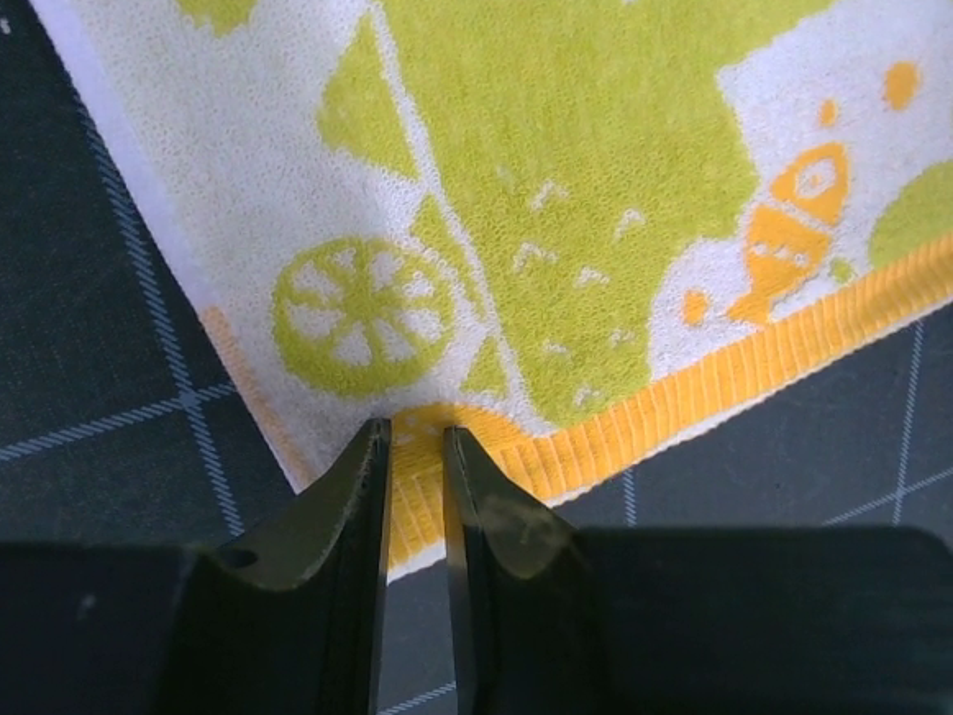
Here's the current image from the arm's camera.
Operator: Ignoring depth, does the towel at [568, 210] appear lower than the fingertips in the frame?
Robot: no
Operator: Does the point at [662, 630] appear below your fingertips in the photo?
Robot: yes
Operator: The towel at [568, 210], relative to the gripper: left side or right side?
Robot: right
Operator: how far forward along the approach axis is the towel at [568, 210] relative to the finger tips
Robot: approximately 3.7 centimeters
